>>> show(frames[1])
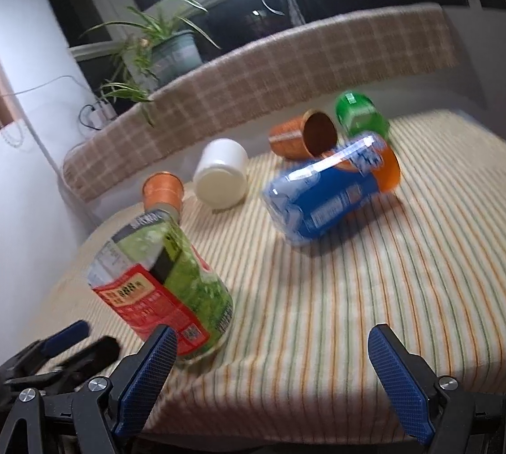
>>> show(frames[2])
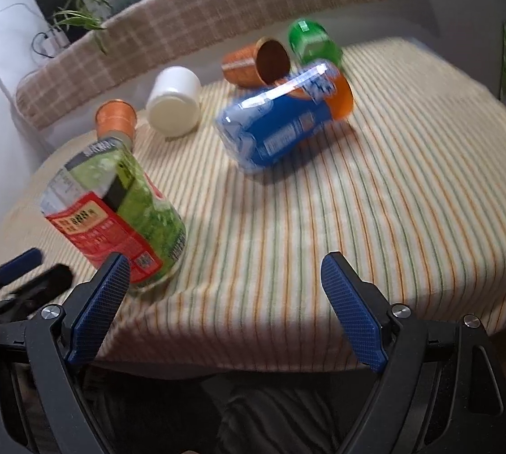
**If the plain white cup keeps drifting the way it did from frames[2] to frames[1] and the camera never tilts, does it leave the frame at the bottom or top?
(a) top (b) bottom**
b

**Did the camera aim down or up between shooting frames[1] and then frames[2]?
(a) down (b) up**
a

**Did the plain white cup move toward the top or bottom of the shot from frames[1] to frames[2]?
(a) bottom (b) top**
b

